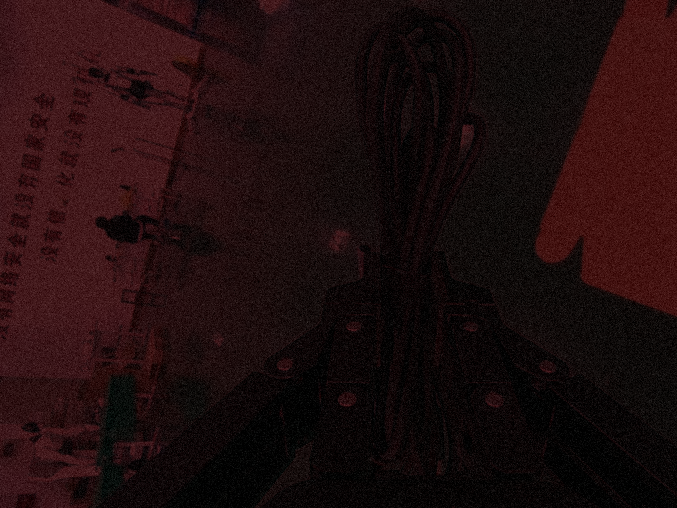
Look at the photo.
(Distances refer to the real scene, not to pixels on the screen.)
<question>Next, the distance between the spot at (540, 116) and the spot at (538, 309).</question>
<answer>Around 25.1 cm.</answer>
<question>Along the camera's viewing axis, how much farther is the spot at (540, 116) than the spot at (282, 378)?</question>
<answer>Around 47.5 cm.</answer>
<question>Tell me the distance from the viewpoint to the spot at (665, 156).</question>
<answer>Around 42.0 cm.</answer>
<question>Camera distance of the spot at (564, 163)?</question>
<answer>Around 53.3 cm.</answer>
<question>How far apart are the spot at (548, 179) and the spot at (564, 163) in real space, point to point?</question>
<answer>Around 2.8 cm.</answer>
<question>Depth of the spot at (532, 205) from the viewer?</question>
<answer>Around 57.0 cm.</answer>
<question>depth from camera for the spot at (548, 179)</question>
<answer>Around 55.3 cm.</answer>
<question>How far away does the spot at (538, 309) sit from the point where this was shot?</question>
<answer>Around 54.5 cm.</answer>
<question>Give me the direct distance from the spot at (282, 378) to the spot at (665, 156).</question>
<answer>Around 47.3 cm.</answer>
